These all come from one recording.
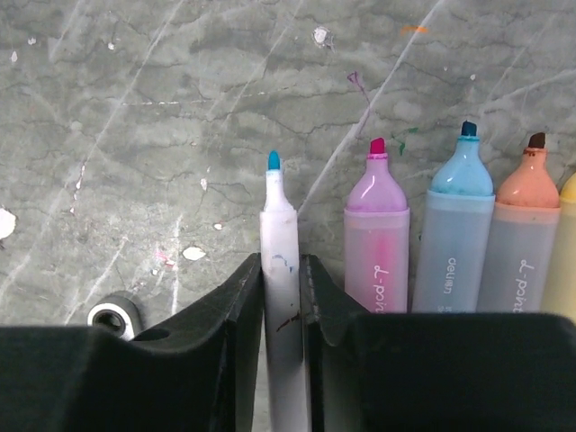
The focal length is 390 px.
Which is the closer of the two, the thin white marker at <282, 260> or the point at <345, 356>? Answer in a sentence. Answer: Between the point at <345, 356> and the thin white marker at <282, 260>, the nearer to the camera turns out to be the point at <345, 356>.
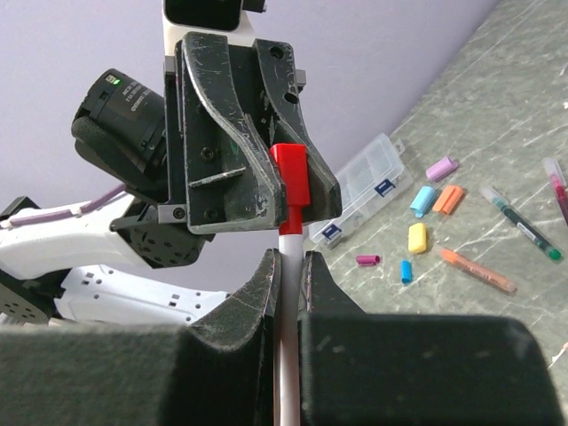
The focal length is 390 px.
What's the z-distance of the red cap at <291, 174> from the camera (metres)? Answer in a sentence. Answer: The distance from the camera to the red cap at <291, 174> is 0.140 m.
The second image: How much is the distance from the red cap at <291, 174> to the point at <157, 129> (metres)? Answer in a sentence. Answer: The point at <157, 129> lies at a distance from the red cap at <291, 174> of about 0.157 m.
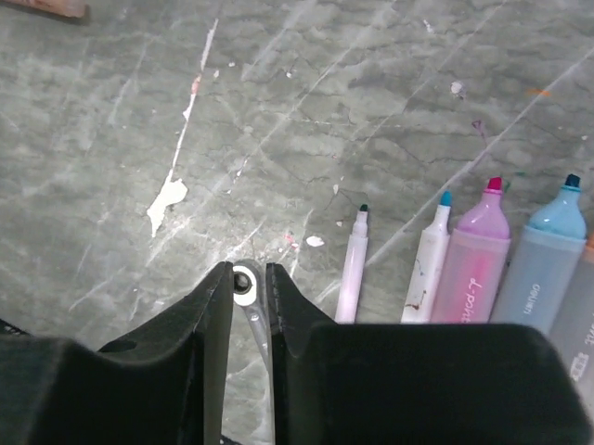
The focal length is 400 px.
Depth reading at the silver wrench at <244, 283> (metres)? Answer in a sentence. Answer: Along the camera's viewing axis, the silver wrench at <244, 283> is 0.216 m out.
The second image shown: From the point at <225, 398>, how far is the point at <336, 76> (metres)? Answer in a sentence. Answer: The straight-line distance between the point at <225, 398> and the point at <336, 76> is 0.736 m.
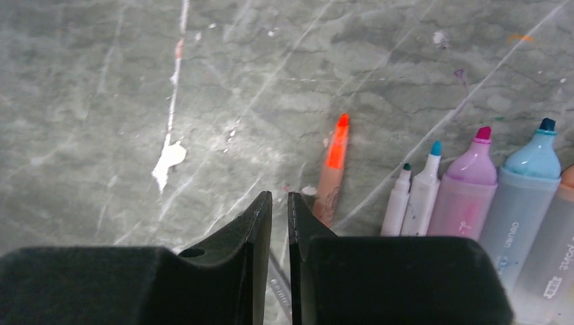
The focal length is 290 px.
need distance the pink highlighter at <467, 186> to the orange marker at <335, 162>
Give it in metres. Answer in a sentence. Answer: Between the pink highlighter at <467, 186> and the orange marker at <335, 162>, the distance is 0.061 m.
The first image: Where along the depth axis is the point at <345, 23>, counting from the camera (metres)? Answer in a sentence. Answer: Relative to the camera, the point at <345, 23> sits at a depth of 0.135 m.
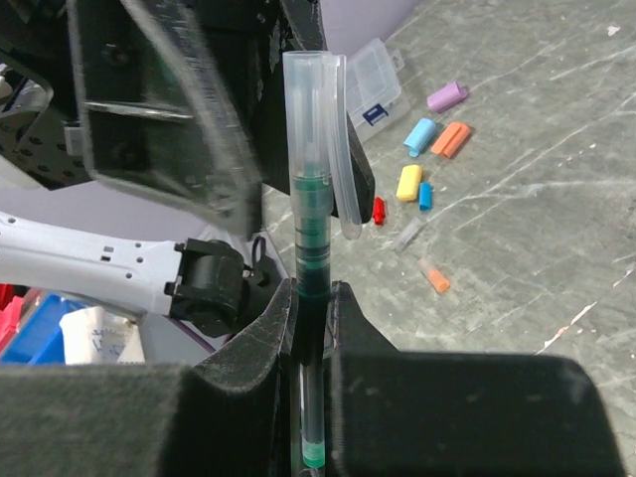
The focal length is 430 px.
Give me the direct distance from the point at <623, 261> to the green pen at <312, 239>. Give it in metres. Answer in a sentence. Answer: The estimated distance from the green pen at <312, 239> to the point at <623, 261> is 0.304 m.
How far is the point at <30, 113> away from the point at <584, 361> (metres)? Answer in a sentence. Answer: The distance from the point at <30, 113> to the point at <584, 361> is 0.382 m.
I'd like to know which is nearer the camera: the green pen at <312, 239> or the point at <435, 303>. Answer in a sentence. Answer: Comparing how far the green pen at <312, 239> and the point at <435, 303> are from the camera, the nearer is the green pen at <312, 239>.
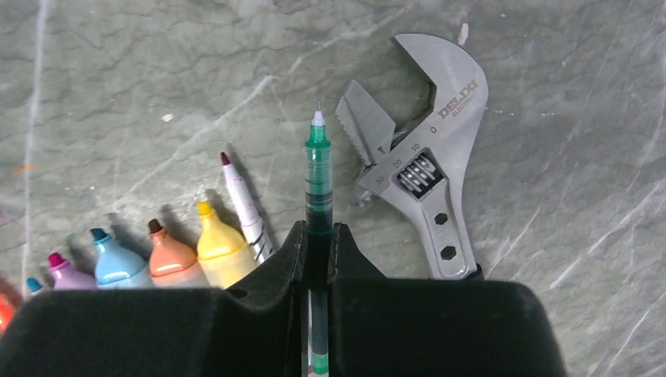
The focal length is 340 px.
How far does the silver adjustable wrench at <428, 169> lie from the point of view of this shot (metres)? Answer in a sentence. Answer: The silver adjustable wrench at <428, 169> is at a depth of 0.150 m.
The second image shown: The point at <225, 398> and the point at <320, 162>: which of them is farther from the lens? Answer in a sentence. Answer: Depth comparison of the point at <225, 398> and the point at <320, 162>: the farther is the point at <320, 162>.
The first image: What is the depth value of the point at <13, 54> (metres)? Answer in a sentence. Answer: The point at <13, 54> appears at a camera distance of 0.144 m.
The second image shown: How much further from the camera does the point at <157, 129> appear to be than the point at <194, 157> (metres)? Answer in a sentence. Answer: The additional distance from the camera to the point at <157, 129>, beyond the point at <194, 157>, is 0.076 m.
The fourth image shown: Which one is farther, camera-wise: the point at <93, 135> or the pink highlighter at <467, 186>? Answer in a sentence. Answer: When the point at <93, 135> and the pink highlighter at <467, 186> are compared by camera distance, the farther is the point at <93, 135>.
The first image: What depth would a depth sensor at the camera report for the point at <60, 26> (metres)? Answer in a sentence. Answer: The camera is separated from the point at <60, 26> by 0.140 m.
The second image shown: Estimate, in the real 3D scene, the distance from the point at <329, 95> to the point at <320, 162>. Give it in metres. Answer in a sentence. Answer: distance from the point at <329, 95> to the point at <320, 162> is roughly 0.623 m
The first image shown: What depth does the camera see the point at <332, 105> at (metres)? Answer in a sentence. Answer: The picture puts the point at <332, 105> at a depth of 0.141 m.
